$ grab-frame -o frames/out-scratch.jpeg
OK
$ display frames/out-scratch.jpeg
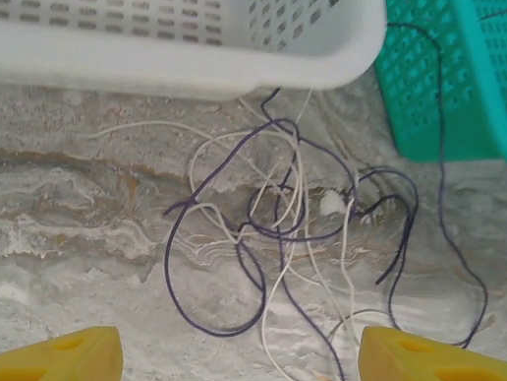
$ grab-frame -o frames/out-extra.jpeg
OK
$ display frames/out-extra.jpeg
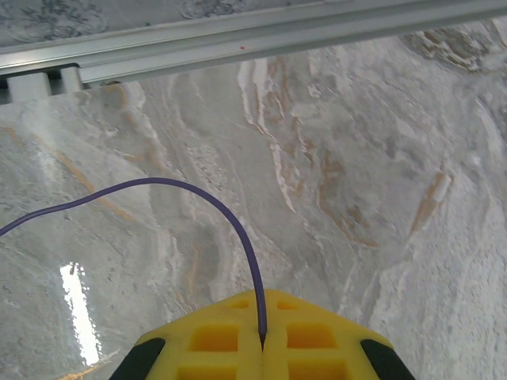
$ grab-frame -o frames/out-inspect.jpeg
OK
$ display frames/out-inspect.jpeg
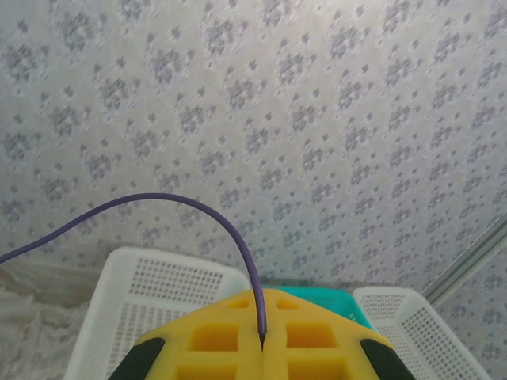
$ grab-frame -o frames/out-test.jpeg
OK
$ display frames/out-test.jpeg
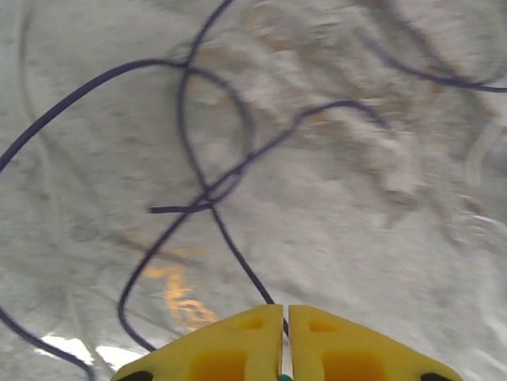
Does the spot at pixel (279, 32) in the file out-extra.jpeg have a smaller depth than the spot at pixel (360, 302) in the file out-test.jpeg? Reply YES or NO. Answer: NO.
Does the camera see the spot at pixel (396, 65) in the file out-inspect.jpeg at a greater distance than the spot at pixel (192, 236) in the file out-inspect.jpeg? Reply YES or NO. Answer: NO.
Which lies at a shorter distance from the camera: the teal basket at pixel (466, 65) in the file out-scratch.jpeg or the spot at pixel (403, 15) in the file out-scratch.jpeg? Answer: teal basket at pixel (466, 65) in the file out-scratch.jpeg
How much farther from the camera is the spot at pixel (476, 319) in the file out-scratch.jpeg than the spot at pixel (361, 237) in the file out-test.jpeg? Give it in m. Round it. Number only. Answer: 0.13
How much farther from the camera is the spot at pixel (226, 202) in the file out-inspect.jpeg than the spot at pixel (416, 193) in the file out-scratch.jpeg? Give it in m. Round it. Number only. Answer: 0.31
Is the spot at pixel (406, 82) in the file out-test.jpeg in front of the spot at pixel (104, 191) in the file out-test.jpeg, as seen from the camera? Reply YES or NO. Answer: NO.
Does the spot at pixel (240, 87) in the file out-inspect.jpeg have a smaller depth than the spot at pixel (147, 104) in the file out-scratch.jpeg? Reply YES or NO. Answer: NO.
